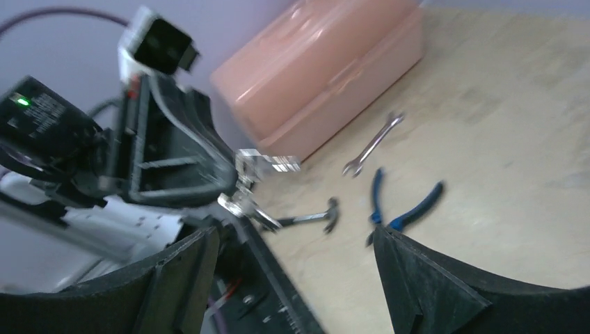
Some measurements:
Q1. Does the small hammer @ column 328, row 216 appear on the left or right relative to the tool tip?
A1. Right

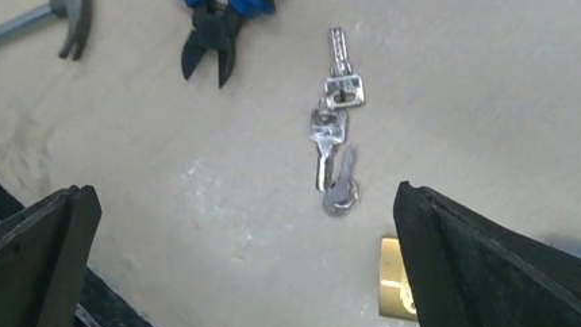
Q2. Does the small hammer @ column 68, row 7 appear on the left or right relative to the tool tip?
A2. Left

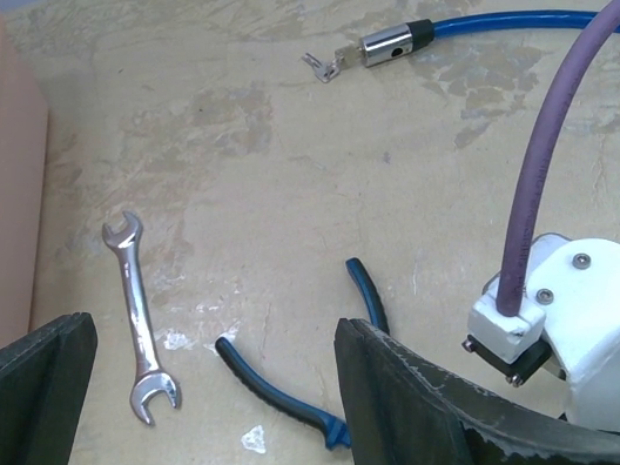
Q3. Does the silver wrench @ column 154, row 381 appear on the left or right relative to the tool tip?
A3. Left

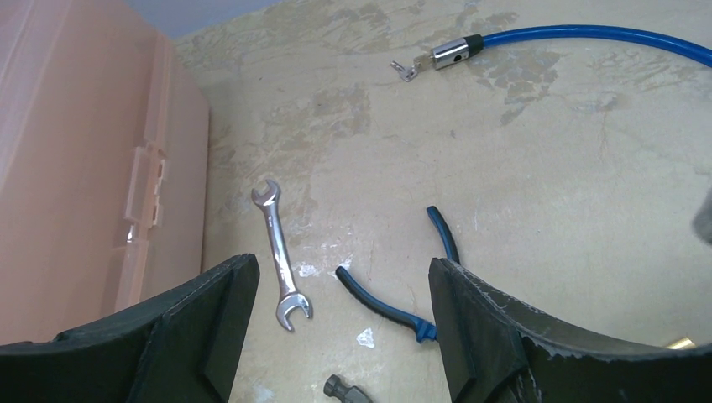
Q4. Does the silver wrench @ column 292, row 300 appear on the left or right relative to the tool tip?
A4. Left

